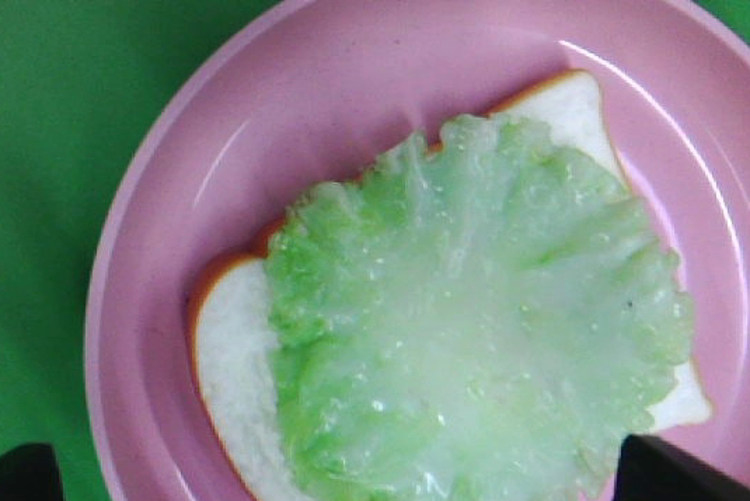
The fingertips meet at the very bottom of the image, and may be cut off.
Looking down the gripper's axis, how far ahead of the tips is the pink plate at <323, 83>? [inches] About 3.7 in.
